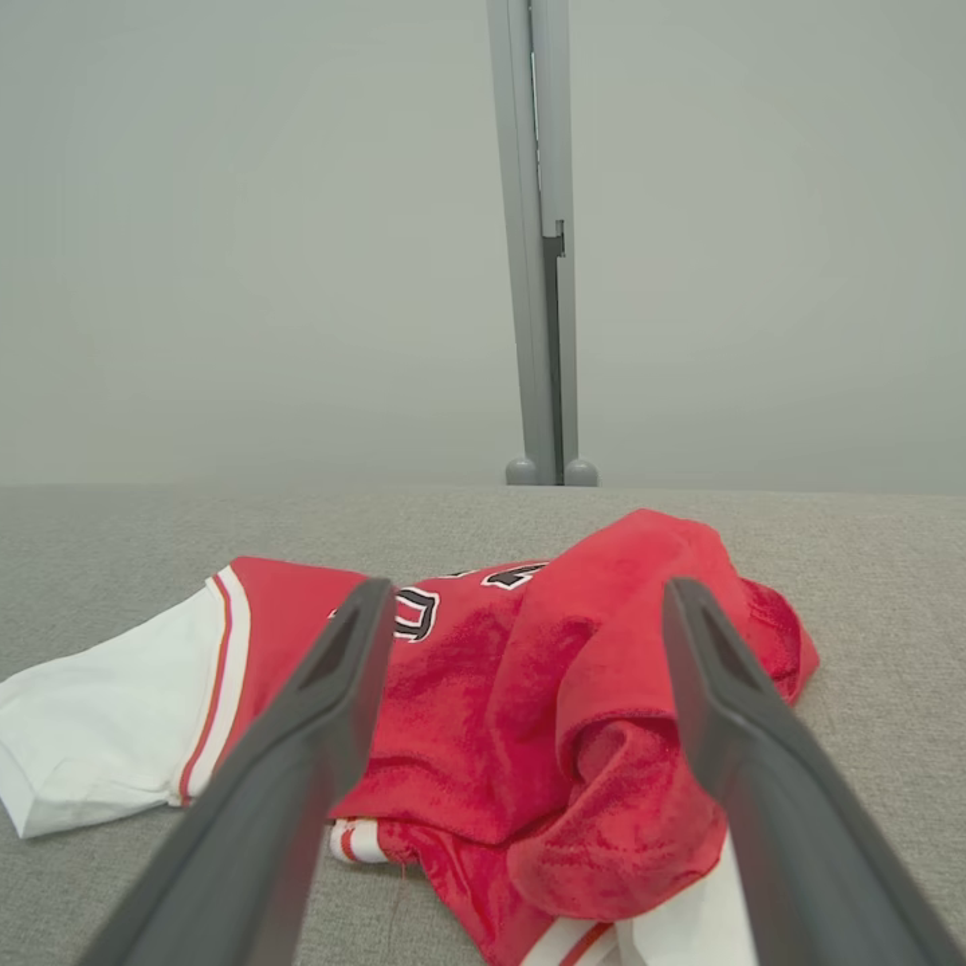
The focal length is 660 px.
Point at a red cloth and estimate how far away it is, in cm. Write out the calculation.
Location: (531, 793)
Edge pixels: (460, 919), (665, 515)
Apparent size = sqrt((665 - 460)^2 + (919 - 515)^2) = 453 px
Physical size: about 15.5 cm
Depth = focal length * physical size / apparent size = 660 * 15.5 / 453 = 22.6 cm
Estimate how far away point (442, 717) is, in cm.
24.0
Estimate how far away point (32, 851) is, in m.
0.240
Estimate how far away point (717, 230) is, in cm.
63.8
